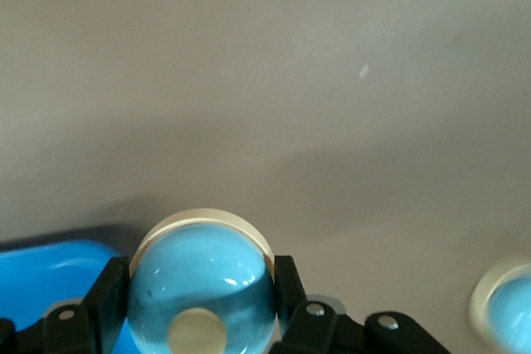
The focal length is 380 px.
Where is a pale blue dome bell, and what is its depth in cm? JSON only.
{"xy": [200, 309], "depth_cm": 12.4}
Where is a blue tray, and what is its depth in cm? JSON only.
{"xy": [13, 285], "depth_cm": 27.4}
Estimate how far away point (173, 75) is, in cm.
26.6
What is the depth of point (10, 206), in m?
0.272
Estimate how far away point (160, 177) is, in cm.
27.2
